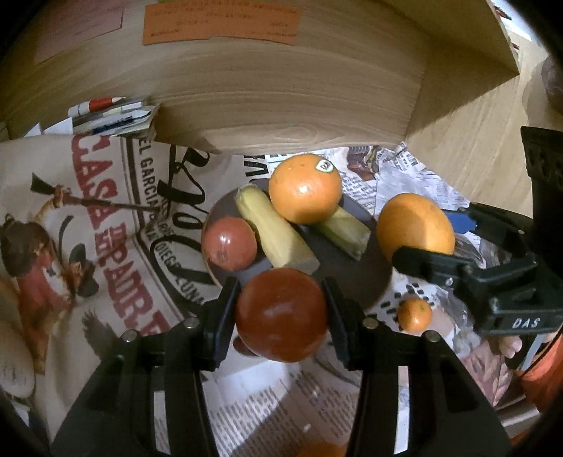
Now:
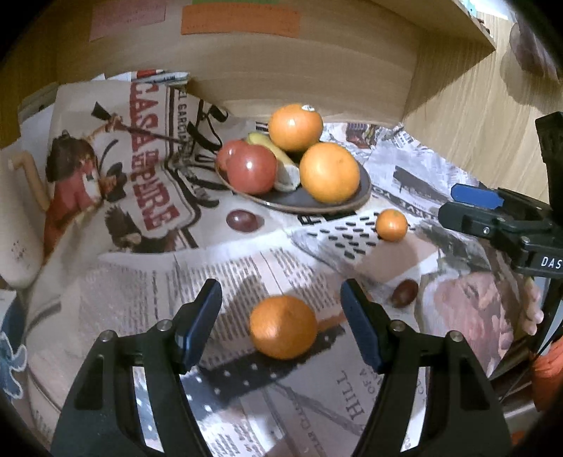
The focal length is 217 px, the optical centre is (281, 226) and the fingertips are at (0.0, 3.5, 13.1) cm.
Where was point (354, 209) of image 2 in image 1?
[376, 298]
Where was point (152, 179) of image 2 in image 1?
[125, 262]
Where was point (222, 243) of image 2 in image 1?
[233, 373]
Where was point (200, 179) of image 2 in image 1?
[185, 267]
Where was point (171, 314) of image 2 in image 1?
out of view
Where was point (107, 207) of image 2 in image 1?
[81, 310]
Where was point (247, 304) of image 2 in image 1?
[278, 442]
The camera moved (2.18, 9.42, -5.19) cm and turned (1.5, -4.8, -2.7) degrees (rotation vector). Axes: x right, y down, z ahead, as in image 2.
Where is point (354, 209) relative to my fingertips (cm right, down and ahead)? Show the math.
In image 1: (376, 298)
Lens distortion: significant, but it mostly cancels in the depth
Without the rotation = (376, 298) rotated by (-1.5, 4.8, 2.7) degrees = (396, 313)
Disparity in y = 313 - 209 = 104 px
Pixels from centre = 313 - 226 = 87 px
Depth = (focal length * move down - pixels from centre * move ahead) / disparity = (217 * 9.42 - 87 * (-5.19)) / 104 = (2044.14 - (-451.53)) / 104 = 2495.67 / 104 = 24.0 cm
Right of the camera: about 8.3 cm
Down from the camera: about -2.0 cm
Offset = (right, down, depth) - fingertips = (8.3, -2.0, 24.0) - (0.0, 3.5, 13.1) = (8.3, -5.5, 10.9) cm
Between the fingers? no
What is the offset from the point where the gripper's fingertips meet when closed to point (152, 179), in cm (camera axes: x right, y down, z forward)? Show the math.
In image 1: (125, 262)
Lens distortion: too large to triangulate
Depth: about 23.6 cm
Right of the camera: about -16.4 cm
Down from the camera: about -6.0 cm
Offset = (right, down, depth) - fingertips = (-16.4, -6.0, 23.6) - (0.0, 3.5, 13.1) = (-16.4, -9.5, 10.5) cm
Between the fingers? no
